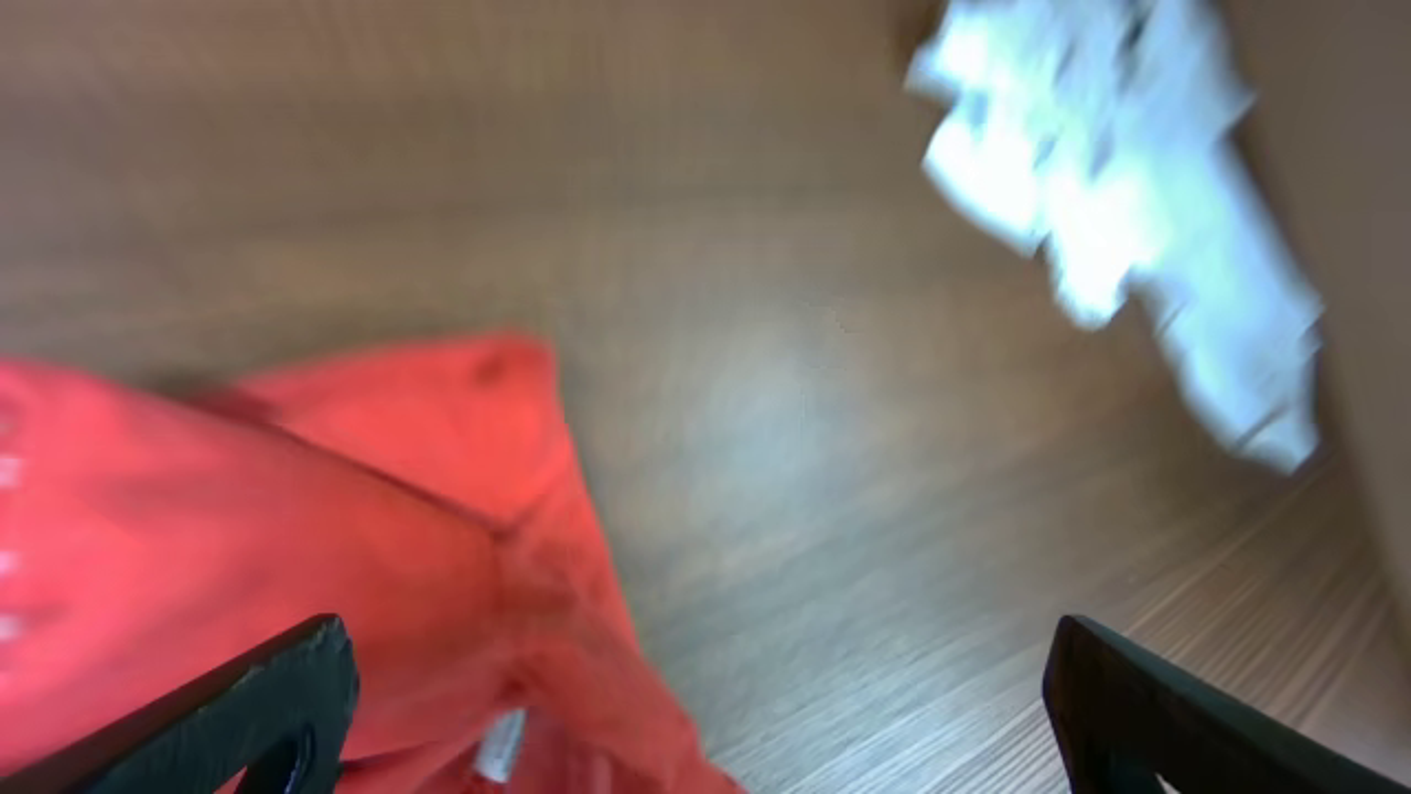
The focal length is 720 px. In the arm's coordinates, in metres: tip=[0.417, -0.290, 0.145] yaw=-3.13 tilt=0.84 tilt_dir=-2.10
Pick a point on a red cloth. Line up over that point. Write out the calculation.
Red cloth: pixel (360, 492)
Spot straight below the gripper: (491, 608)
Error right in the picture ~ -0.035 m
Error up in the picture ~ 0.028 m
Picture right, in the arm's axes = (cos(yaw), sin(yaw)) = (cos(-3.13), sin(-3.13)) = (-1.000, -0.012)
Picture up, in the arm's axes = (-sin(yaw), cos(yaw)) = (0.012, -1.000)
Move = error right * picture right + error up * picture up = -0.035 * (-1.000, -0.012) + 0.028 * (0.012, -1.000) = (0.035, -0.028) m
New position = tip + move = (0.417, -0.290) + (0.035, -0.028) = (0.452, -0.318) m
Length of the move = sqrt(0.035**2 + (-0.028)**2) = 0.045 m
Lined up before the move (within 0.02 m)? 0.045 >= 0.02, so no
